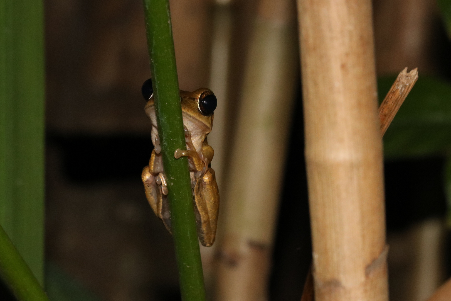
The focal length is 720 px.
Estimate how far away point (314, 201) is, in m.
0.20
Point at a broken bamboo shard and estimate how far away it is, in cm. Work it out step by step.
Pixel: (396, 96)
Endpoints: (380, 131), (416, 68)
Apparent size = sqrt((416 - 380)^2 + (131 - 68)^2) = 73 px
Real size: about 2.1 cm
Distance = focal length * real size / apparent size = 720 * 2.1 / 73 = 20.7 cm
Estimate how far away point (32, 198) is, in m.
0.24
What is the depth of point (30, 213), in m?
0.23
